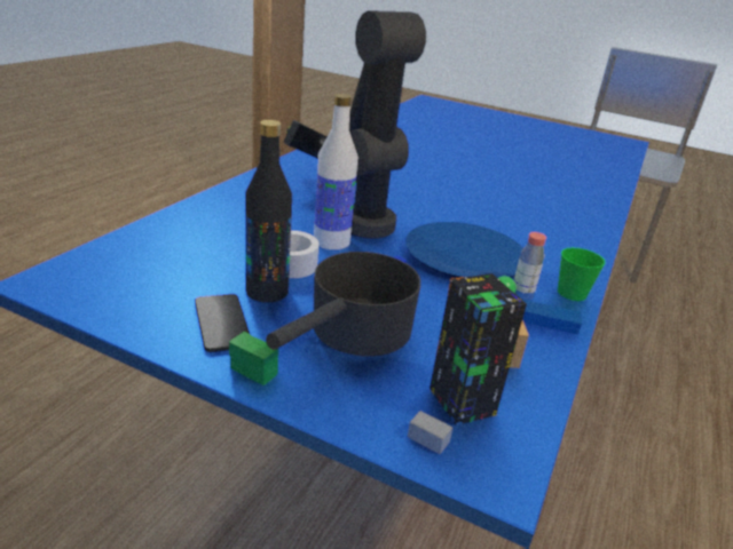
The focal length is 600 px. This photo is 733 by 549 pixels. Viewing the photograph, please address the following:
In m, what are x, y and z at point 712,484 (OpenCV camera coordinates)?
(0.913, 0.554, 1.587)

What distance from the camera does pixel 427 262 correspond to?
46.64 inches

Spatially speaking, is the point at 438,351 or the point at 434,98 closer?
the point at 438,351

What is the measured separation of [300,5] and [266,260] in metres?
1.710

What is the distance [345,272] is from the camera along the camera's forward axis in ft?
3.389

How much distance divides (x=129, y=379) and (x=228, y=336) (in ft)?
3.096

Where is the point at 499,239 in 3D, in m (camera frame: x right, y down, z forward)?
(0.292, -0.076, 1.318)

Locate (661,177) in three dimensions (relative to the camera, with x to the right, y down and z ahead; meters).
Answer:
(1.143, -0.375, 2.333)

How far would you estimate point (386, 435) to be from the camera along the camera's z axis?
2.580ft

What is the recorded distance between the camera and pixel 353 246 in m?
1.249

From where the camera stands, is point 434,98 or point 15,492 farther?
point 434,98

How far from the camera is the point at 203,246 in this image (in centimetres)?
118.5

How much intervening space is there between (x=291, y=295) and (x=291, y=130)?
516 mm

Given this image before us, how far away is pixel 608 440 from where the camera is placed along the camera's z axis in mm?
1692

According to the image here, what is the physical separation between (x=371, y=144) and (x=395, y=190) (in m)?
0.364

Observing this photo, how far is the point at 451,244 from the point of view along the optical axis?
1.295m

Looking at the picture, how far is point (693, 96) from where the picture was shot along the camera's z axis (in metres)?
2.508

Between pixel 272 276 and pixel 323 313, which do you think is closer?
pixel 323 313

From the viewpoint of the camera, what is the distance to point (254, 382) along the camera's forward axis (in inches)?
33.49

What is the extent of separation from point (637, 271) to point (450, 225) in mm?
1498

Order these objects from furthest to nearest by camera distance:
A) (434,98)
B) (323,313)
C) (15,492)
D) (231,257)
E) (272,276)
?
(434,98)
(15,492)
(231,257)
(272,276)
(323,313)

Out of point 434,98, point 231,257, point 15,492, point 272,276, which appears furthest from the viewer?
point 434,98

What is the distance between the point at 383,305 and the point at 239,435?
86.2 centimetres
